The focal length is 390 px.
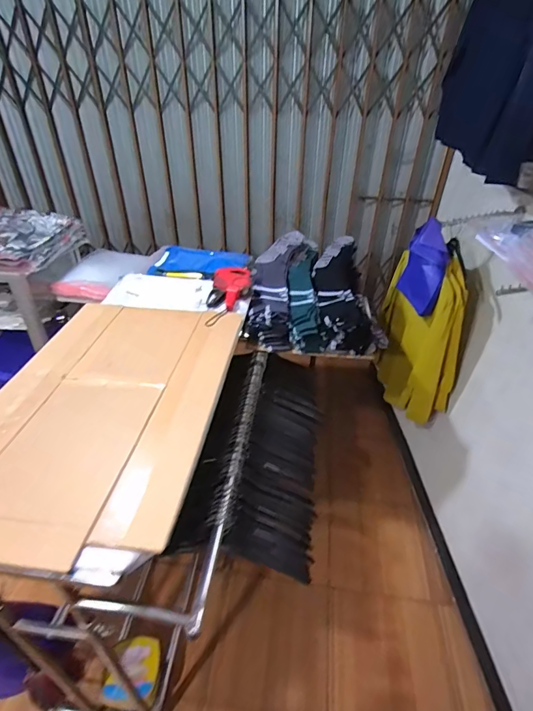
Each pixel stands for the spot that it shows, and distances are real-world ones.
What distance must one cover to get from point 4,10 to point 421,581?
10.387 ft

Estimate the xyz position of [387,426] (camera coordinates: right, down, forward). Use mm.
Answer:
(615, 360, 2010)

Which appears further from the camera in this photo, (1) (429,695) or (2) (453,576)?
(2) (453,576)

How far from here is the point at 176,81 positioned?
2.006 metres

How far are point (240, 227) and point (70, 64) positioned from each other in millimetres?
1163

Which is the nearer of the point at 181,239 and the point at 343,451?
the point at 343,451

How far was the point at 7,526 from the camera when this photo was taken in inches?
26.82

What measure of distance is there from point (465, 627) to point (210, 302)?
1.400m

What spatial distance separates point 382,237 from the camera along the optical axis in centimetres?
231.2

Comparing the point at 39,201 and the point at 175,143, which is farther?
the point at 39,201

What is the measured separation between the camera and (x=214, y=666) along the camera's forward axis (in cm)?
129.3

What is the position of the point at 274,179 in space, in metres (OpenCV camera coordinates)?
(0.046, -0.990, 2.218)

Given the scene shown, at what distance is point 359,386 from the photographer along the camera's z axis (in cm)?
226.5

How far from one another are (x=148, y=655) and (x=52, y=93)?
2.605 m

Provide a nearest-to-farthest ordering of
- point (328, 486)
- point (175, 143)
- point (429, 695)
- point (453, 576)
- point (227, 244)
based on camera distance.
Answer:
point (429, 695) → point (453, 576) → point (328, 486) → point (175, 143) → point (227, 244)

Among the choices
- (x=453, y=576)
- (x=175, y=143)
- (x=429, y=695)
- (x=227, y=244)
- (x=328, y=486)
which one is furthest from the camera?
(x=227, y=244)

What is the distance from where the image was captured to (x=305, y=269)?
59.05 inches

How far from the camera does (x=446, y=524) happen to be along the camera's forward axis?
61.74 inches

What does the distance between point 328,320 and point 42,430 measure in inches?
32.45

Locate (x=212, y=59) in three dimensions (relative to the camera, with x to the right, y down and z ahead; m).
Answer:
(-0.267, -1.452, 1.936)

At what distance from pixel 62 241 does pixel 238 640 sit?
5.060 feet

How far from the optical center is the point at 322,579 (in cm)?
150.4

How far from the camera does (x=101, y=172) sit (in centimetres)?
239.9
